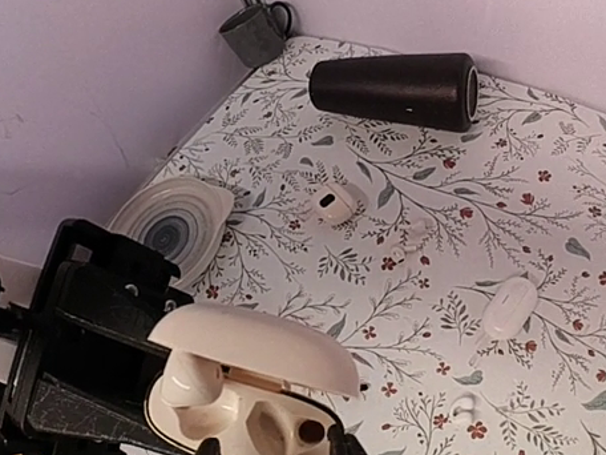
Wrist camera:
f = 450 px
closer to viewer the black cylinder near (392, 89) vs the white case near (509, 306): the white case
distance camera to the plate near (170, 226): 0.592 m
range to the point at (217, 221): 0.558 m
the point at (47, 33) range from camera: 0.515 m
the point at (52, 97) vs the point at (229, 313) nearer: the point at (229, 313)
